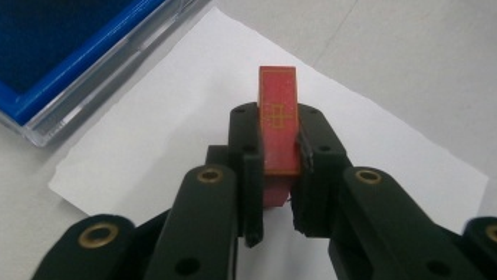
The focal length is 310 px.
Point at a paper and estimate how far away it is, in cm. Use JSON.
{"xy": [121, 171], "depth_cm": 11.5}
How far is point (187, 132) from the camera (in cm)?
12.3
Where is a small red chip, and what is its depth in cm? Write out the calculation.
Position in the image: (277, 99)
Edge pixels: (276, 67), (283, 203)
Size in the image = sqrt((283 - 276)^2 + (203 - 67)^2) = 136 px
Actual size ≈ 4.7 cm
Depth = focal length * actual size / size in the image = 310 * 4.7 / 136 = 10.7 cm
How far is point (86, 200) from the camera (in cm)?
11.0
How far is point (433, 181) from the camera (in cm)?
13.2
